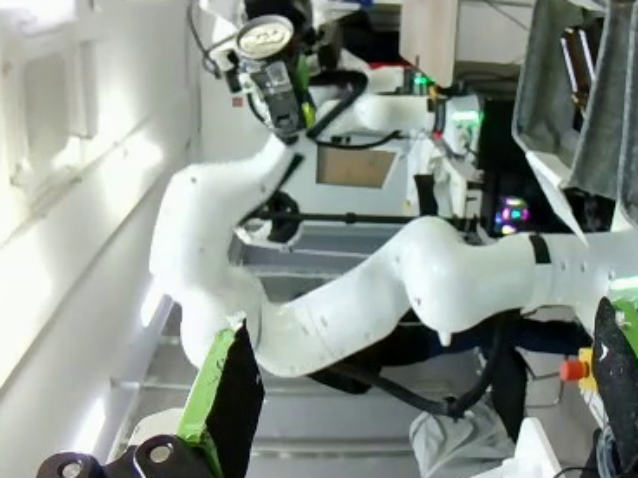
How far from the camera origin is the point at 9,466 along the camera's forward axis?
2.31 metres

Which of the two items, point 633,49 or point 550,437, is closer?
point 633,49

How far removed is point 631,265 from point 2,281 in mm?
2388

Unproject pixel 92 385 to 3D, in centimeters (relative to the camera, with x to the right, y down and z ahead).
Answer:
(-124.4, 80.6, 324.5)

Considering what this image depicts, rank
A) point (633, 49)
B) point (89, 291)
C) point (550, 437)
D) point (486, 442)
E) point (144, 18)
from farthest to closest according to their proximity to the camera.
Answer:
point (144, 18) → point (89, 291) → point (486, 442) → point (550, 437) → point (633, 49)

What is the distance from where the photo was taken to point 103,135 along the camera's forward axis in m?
3.52

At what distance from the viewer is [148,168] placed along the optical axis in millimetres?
4269

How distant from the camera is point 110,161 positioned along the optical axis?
11.888 ft

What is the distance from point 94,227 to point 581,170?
10.415 feet

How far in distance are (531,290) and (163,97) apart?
13.885 feet

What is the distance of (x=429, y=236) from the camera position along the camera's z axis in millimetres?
826

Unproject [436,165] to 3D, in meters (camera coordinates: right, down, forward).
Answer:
(0.388, -0.244, 2.062)

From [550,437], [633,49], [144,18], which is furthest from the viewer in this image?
[144,18]

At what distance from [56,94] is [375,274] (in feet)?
8.64

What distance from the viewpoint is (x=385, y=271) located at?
840 millimetres

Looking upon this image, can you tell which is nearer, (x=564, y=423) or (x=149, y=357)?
(x=564, y=423)

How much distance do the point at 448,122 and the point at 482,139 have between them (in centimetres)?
16.6

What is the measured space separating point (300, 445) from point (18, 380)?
1814 mm

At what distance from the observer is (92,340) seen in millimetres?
3298

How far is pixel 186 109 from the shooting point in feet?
16.81

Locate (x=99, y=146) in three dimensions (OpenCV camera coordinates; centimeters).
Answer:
(-128.7, -51.3, 350.2)

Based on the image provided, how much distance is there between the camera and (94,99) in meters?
3.38

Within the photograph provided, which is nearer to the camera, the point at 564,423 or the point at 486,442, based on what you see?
the point at 564,423
